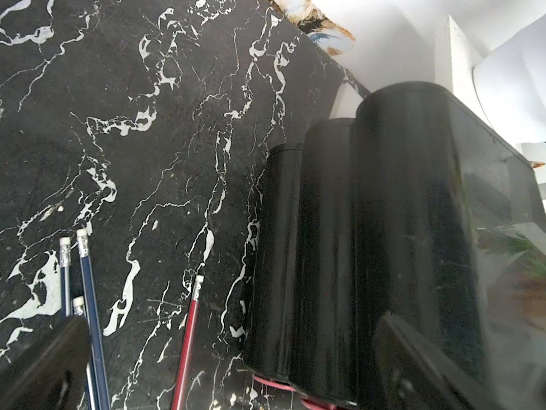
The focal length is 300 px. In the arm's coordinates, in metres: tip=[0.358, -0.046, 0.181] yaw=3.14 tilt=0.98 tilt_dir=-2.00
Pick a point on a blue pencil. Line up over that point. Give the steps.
Blue pencil: at (97, 382)
Where the gripper would land: (114, 310)
Gap right in the image ≈ -0.006 m
Gap up in the image ≈ -0.042 m
Image right, in the arm's axes = (cos(yaw), sin(yaw)) = (cos(3.14), sin(3.14)) = (-1.000, 0.002)
Image up, in the arm's axes = (-sin(yaw), cos(yaw)) = (-0.002, -1.000)
Move = gap right · image right + gap up · image up = -0.006 · (-1.000, 0.002) + (-0.042) · (-0.002, -1.000) = (0.006, 0.042) m
New position = tip + move = (0.358, -0.046) + (0.006, 0.042) = (0.364, -0.004) m
Length of the move = √(0.006² + 0.042²) = 0.042 m
Lined up before the move (within 0.02 m)? 0.042 ≥ 0.02, so no
